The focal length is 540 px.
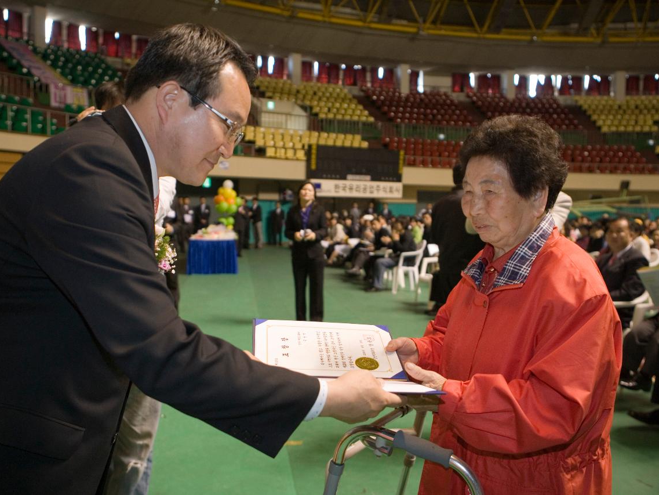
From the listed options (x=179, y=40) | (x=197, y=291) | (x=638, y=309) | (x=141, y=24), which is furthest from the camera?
(x=141, y=24)

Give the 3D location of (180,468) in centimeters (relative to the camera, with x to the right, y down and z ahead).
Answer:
(-90, 133, 323)

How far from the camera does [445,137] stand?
74.7ft

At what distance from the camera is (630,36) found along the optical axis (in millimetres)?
25263

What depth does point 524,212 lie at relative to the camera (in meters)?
1.54

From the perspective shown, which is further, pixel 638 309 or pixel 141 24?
pixel 141 24

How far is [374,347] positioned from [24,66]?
19.5 meters

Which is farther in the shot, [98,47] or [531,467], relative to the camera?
[98,47]

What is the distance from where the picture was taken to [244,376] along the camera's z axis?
3.69 ft

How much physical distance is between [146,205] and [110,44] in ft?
84.0

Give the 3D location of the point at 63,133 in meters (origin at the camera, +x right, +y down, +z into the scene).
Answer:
(-0.57, -0.24, 1.14)

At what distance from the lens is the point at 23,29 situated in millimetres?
21285

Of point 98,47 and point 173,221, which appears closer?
point 173,221

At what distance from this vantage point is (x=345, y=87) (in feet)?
88.0

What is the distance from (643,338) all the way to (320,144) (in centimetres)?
1626

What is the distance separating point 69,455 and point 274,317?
21.0 ft

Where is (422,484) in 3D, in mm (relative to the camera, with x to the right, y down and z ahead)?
(286, 734, 1687)

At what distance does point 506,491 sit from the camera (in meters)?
1.44

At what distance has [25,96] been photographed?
48.8 feet

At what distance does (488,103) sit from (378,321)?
22.6 meters

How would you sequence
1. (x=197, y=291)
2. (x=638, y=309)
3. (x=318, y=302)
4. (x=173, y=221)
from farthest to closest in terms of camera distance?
1. (x=173, y=221)
2. (x=197, y=291)
3. (x=318, y=302)
4. (x=638, y=309)

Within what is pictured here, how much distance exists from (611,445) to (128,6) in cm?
2016

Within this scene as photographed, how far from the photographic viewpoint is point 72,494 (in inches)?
45.8
